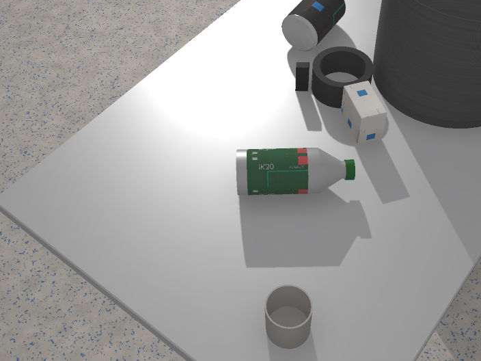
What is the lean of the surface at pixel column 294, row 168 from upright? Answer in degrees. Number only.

58

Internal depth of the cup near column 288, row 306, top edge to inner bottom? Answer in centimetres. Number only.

5.6

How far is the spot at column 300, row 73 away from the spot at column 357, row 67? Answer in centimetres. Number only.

10.5

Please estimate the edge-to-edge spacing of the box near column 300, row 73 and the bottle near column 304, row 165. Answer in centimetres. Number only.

16.4

